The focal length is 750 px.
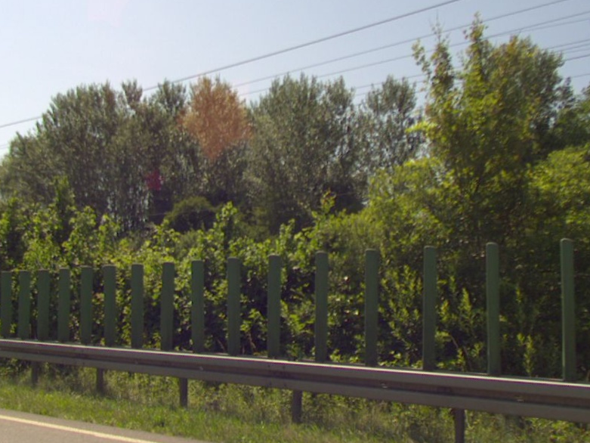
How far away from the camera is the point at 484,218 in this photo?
35.1 feet

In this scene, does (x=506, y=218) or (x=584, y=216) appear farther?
(x=506, y=218)

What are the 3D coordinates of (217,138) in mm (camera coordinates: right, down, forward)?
(-5541, -5595, 52885)

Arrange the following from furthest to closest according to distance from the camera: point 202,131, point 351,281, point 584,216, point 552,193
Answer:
point 202,131
point 351,281
point 552,193
point 584,216

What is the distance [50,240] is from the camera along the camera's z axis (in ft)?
57.5

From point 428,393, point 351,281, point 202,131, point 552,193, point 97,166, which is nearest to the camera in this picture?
point 428,393

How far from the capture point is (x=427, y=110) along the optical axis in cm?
1081

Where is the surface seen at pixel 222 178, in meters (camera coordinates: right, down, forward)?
(-5.41, -3.11, 55.35)

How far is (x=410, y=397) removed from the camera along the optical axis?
24.1 ft

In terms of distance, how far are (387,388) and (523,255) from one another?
381 cm

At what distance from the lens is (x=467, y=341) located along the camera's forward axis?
10574 millimetres

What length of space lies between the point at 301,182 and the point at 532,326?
1438 inches

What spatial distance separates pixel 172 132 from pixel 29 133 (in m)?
14.7

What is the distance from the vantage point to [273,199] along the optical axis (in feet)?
153

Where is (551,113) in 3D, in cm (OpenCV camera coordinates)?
(1425, -586, 4614)

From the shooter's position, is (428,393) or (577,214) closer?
(428,393)

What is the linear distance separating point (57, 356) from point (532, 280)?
6973 millimetres

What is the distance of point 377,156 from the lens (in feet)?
180

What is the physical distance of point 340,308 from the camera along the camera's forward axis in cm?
1173

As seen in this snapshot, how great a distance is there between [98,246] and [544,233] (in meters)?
10.1

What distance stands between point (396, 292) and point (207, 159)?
4277 cm

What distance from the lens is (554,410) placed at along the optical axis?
6.51 m

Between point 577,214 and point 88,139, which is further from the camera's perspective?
point 88,139
